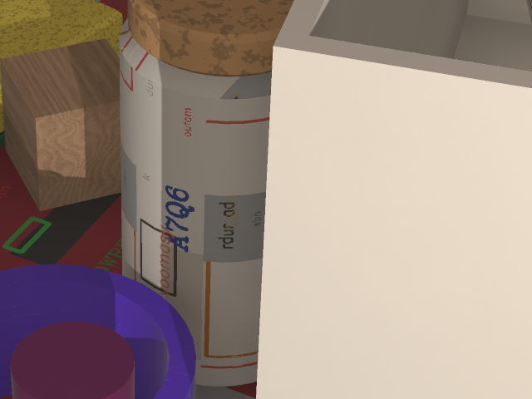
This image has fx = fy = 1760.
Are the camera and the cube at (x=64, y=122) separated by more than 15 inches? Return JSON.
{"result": true}
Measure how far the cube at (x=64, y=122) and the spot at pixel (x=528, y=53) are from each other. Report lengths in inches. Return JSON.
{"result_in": 9.1}
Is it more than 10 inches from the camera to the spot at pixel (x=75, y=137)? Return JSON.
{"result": true}
